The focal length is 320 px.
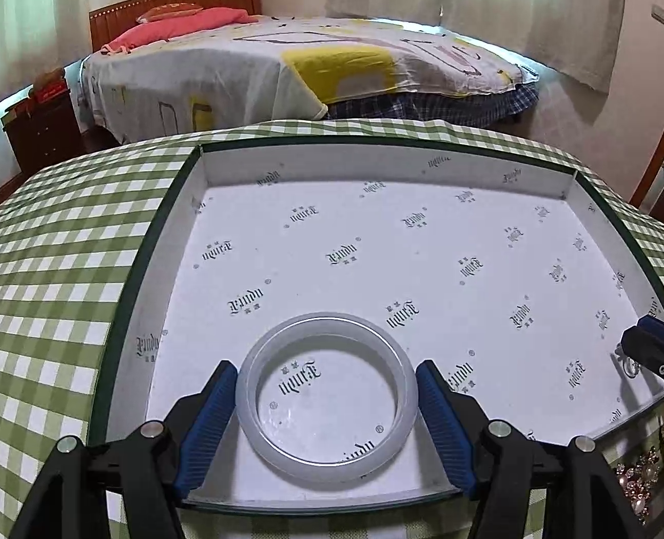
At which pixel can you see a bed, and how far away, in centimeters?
(277, 74), 35.0 centimeters

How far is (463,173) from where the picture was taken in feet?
0.756

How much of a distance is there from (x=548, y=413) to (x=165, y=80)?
0.804m

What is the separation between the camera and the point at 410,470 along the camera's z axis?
0.339ft

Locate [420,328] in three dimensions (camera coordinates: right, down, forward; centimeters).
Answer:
(4.3, 2.9, 14.9)

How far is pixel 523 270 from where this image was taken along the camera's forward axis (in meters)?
0.180

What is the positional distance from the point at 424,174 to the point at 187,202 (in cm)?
17.3

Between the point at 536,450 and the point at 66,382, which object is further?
the point at 66,382

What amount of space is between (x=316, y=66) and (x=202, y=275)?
348 millimetres

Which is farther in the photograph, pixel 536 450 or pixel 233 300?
pixel 233 300

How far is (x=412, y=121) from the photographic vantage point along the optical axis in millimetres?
377

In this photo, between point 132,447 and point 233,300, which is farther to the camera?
point 233,300

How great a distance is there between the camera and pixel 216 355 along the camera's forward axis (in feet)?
0.441

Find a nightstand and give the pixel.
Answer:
[44,131]

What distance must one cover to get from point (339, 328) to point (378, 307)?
0.029 m

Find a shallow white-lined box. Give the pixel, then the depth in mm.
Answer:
[380,167], 227 mm

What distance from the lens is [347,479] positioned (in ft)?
0.316

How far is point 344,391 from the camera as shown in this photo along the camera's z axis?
0.125 meters

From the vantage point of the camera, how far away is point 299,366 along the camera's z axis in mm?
131

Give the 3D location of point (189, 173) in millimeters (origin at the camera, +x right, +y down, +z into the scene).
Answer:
(-93, -64, 186)
